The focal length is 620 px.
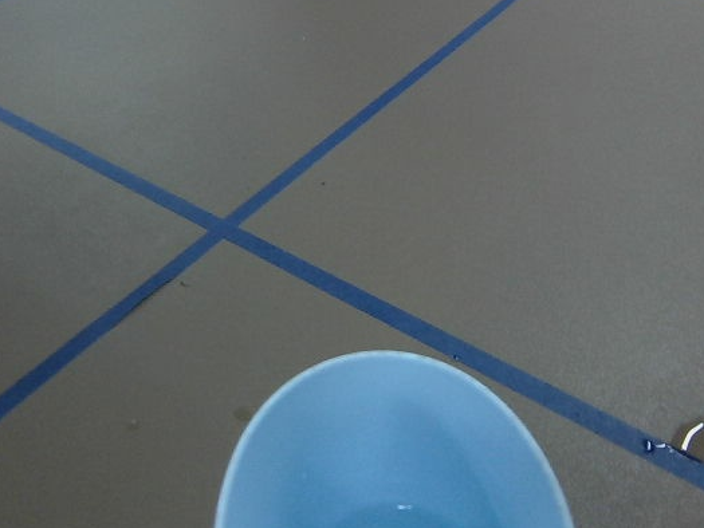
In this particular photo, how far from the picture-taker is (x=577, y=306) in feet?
0.888

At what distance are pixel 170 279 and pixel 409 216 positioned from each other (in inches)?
4.79

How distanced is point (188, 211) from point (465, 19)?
0.278 meters

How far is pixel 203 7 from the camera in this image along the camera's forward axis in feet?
1.678

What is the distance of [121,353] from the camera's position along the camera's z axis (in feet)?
0.859

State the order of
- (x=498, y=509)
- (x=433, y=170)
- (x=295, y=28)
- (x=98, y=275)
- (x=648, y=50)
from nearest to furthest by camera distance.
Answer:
(x=498, y=509)
(x=98, y=275)
(x=433, y=170)
(x=648, y=50)
(x=295, y=28)

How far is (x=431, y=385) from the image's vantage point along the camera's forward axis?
167 mm

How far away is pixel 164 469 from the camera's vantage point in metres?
0.224

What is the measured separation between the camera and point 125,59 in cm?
45.1

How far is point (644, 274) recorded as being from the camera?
282mm

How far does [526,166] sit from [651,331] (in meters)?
0.118

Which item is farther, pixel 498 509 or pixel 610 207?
pixel 610 207

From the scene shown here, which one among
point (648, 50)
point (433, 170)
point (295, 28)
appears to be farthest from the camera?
point (295, 28)

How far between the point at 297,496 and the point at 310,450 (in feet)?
0.045

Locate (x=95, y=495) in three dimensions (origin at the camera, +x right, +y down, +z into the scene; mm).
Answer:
(-90, 82, 218)

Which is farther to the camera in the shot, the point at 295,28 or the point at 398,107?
the point at 295,28

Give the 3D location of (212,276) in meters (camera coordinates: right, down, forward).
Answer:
(-0.066, 0.006, 0.291)

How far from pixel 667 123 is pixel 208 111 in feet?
0.916

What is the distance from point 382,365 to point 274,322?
114 mm

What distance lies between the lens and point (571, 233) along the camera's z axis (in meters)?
0.302

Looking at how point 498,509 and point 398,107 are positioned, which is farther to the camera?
point 398,107

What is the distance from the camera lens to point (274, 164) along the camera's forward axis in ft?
1.154

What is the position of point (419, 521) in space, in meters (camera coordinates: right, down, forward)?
(0.020, 0.077, 0.187)
